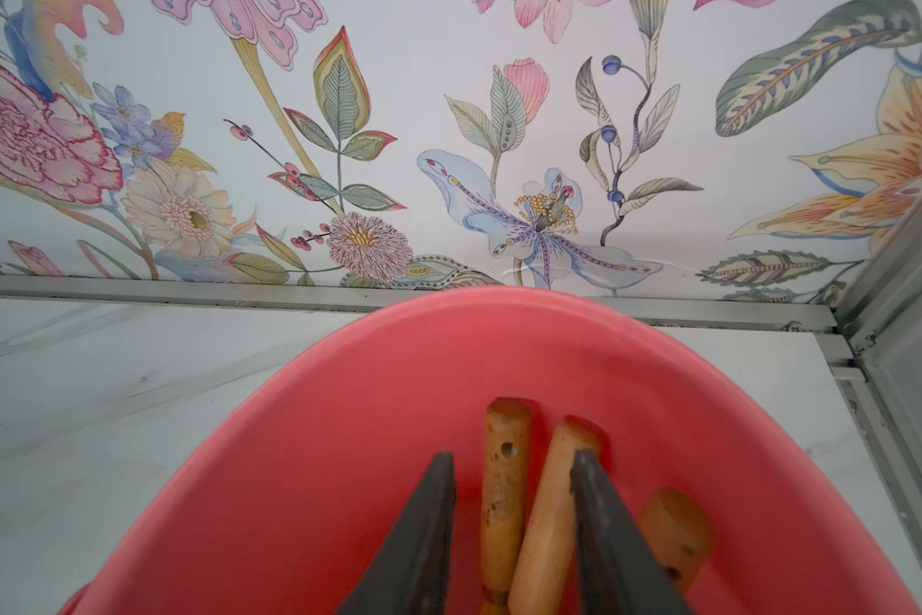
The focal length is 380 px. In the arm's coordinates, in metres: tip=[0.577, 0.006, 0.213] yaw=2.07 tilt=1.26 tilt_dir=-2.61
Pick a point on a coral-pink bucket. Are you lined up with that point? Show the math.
Coral-pink bucket: at (264, 527)
Spot straight below the gripper: (530, 560)
Error right in the image ≈ -0.093 m
Error up in the image ≈ 0.002 m
Image right, in the arm's axes = (cos(yaw), sin(yaw)) = (cos(2.07), sin(2.07)) = (-0.479, 0.878)
Image up, in the arm's axes = (-sin(yaw), cos(yaw)) = (-0.878, -0.479)
Move = error right · image right + error up · image up = -0.093 · (-0.479, 0.878) + 0.002 · (-0.878, -0.479) = (0.043, -0.083) m
Target = tip + move = (0.577, 0.006) + (0.043, -0.083) = (0.620, -0.077) m
Length of the move = √(0.043² + (-0.083)²) = 0.093 m
Lined up (within 0.02 m)? 0.093 ≥ 0.02, so no
